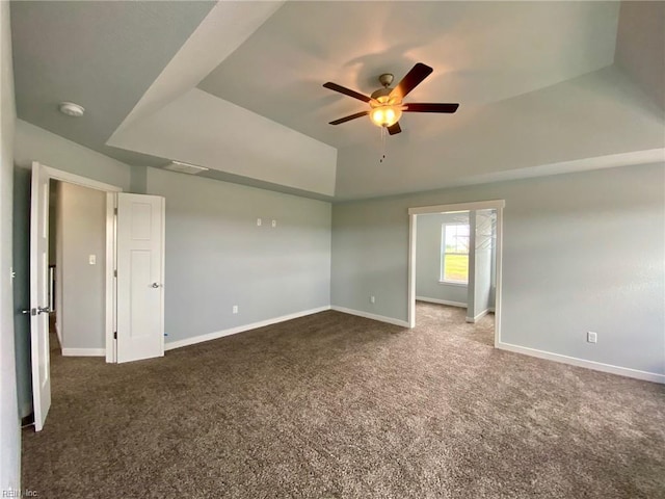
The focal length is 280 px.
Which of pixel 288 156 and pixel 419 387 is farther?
pixel 288 156

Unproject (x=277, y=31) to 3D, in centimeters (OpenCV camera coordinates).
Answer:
(-42, -169, 216)

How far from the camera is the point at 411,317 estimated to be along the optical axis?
197 inches

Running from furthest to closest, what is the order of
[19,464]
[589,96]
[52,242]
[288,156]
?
1. [52,242]
2. [288,156]
3. [589,96]
4. [19,464]

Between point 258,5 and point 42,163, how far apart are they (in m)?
2.44

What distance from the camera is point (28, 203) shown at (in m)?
2.34

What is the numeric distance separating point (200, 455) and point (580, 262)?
4.51 m

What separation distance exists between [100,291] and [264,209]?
101 inches

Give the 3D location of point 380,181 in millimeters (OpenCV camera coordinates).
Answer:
(808, -1138, 4637)

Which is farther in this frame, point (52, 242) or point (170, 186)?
point (52, 242)

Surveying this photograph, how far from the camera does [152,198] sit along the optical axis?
3.49m

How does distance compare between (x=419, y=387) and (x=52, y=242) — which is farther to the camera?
(x=52, y=242)

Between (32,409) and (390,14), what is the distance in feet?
13.5

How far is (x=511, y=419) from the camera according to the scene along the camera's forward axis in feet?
7.82

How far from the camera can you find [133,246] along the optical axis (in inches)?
134

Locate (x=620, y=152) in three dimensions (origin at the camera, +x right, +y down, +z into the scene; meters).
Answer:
(2.92, -0.98, 2.81)

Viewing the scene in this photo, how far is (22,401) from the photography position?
220 centimetres

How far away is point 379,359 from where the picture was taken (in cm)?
361

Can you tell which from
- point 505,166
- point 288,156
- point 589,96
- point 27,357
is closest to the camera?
point 27,357

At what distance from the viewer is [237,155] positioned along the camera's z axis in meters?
3.73

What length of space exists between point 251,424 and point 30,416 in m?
1.79

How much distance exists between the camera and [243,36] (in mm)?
1907

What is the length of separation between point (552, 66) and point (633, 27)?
63 cm
